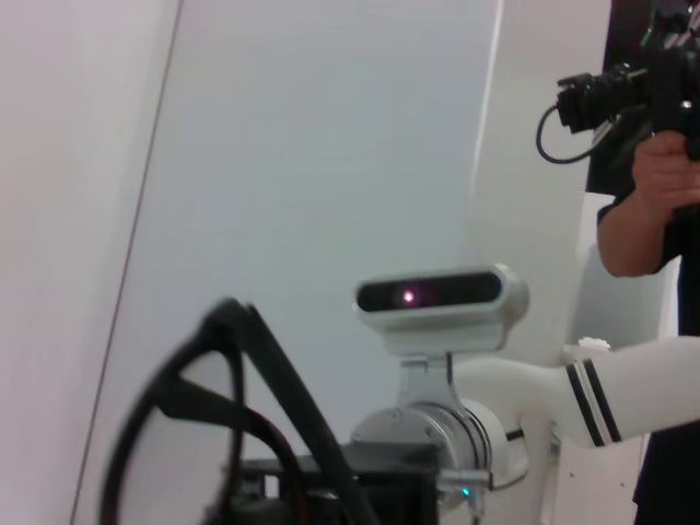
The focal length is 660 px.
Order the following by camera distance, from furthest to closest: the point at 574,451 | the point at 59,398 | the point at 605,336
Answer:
1. the point at 605,336
2. the point at 574,451
3. the point at 59,398

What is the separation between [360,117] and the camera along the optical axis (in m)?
0.77

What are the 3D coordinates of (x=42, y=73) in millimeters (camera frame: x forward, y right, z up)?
(601, -269, 172)

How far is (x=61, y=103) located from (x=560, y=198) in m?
1.51

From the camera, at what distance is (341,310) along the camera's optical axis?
2.501 ft

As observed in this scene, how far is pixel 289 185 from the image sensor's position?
78.0cm

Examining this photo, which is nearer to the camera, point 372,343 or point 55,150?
point 55,150

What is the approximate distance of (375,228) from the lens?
75.7cm

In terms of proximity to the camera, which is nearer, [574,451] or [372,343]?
[372,343]

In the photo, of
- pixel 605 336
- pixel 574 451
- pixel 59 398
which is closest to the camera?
pixel 59 398

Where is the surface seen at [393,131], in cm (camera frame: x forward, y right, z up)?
(76.2, 5.8, 15.3)

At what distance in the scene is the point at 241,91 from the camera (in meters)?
0.80

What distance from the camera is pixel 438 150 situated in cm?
75.0

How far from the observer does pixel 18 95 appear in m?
0.57

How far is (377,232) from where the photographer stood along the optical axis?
75.7cm

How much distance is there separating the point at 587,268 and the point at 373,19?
7.986ft

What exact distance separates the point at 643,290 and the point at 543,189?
129.7 cm

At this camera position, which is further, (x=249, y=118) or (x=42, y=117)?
(x=249, y=118)

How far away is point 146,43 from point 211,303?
31.4cm

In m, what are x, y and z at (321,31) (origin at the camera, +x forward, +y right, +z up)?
(0.795, -0.026, 0.279)

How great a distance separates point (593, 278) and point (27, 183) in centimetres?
273.5

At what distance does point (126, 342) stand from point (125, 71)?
31.3 centimetres

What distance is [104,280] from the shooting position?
30.16 inches
